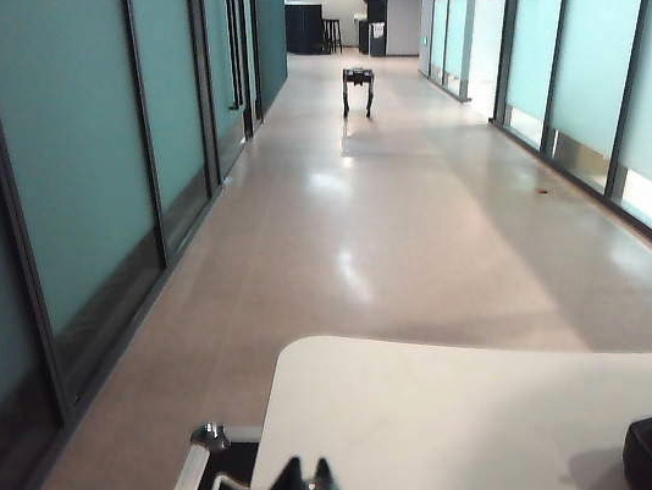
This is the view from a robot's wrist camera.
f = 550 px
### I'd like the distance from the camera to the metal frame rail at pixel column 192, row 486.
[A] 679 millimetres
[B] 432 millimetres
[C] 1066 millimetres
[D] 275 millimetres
A

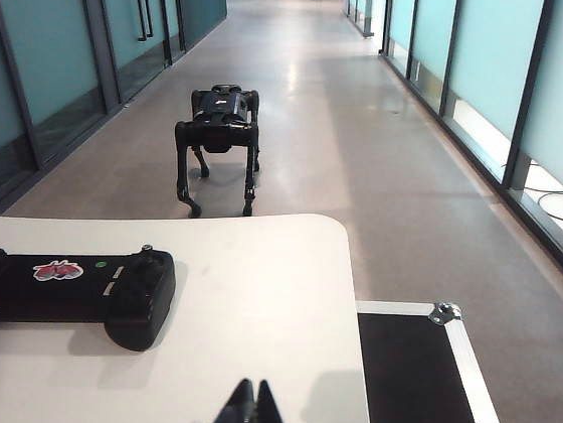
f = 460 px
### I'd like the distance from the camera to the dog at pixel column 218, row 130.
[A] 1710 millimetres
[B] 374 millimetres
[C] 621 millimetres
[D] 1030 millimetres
A

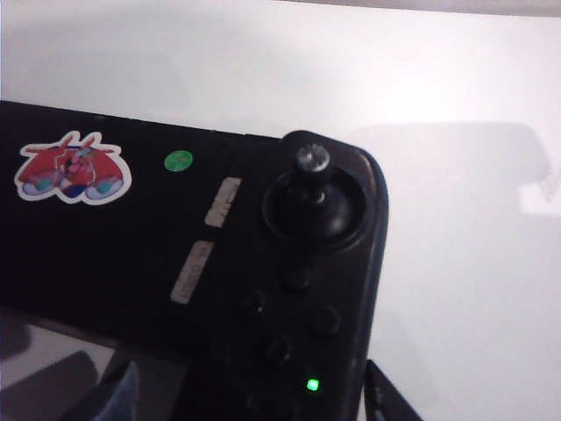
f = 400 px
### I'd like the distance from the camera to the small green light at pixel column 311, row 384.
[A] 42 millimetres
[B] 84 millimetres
B

